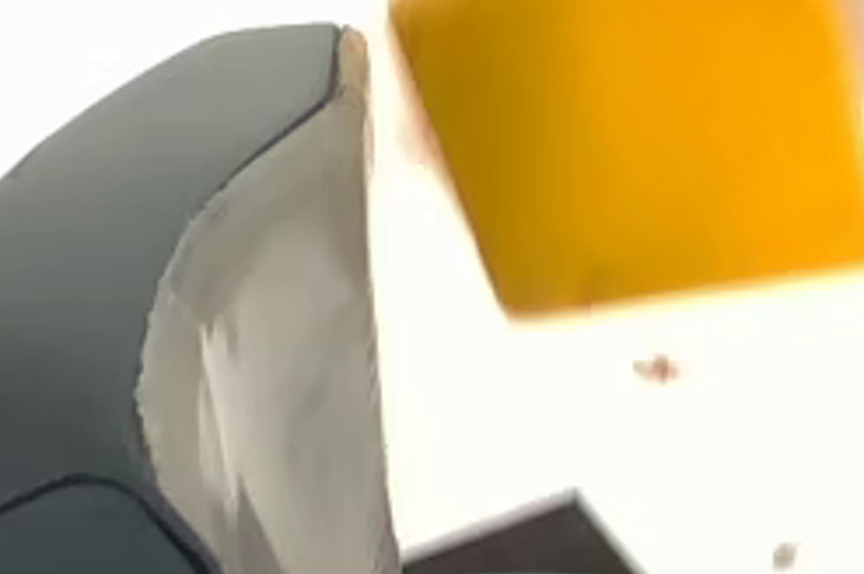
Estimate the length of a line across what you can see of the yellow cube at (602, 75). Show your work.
Real size ≈ 3.8 cm
Endpoints: (425, 106), (842, 34)
Apparent size = sqrt((842 - 425)^2 + (106 - 34)^2) = 423 px
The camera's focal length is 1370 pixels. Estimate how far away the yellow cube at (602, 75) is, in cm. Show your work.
Depth = focal length * real size / apparent size = 1370 * 3.8 / 423 = 12.3 cm
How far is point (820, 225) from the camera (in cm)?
12.9
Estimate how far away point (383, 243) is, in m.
0.194
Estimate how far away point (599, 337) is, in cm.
19.3
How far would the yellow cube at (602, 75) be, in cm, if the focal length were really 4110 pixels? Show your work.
Depth = focal length * real size / apparent size = 4110 * 3.8 / 423 = 36.9 cm
